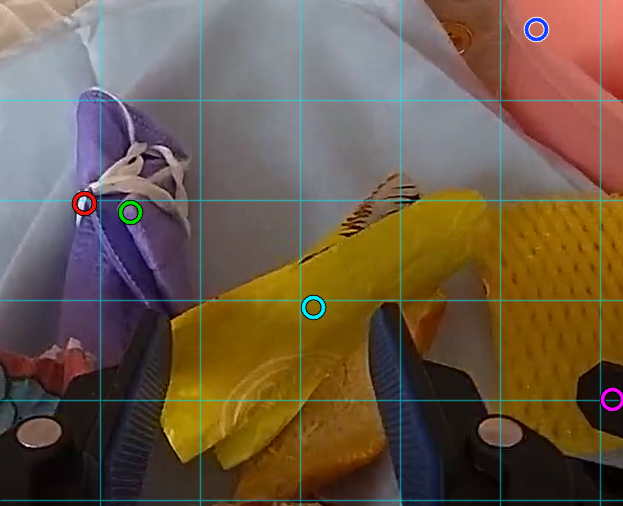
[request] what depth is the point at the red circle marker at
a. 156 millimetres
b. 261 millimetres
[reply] a
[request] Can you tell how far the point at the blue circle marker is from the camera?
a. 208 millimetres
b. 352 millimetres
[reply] a
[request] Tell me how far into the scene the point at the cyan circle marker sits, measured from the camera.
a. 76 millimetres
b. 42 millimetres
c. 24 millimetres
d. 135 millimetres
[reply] d
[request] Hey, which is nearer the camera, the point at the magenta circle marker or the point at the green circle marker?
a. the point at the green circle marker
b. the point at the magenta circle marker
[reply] b
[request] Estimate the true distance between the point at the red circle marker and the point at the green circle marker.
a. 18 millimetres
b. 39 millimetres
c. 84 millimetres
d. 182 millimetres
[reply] a
